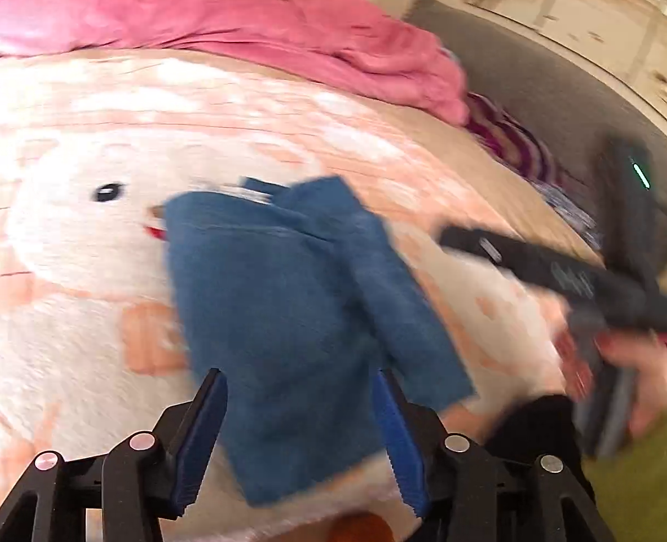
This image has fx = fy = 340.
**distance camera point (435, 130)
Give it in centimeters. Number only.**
88.3

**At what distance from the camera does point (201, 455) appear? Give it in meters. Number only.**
0.076

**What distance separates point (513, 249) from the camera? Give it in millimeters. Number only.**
165

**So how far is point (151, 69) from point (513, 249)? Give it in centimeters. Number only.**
59.2

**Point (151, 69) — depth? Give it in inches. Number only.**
17.5

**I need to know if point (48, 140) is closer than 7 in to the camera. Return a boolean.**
false

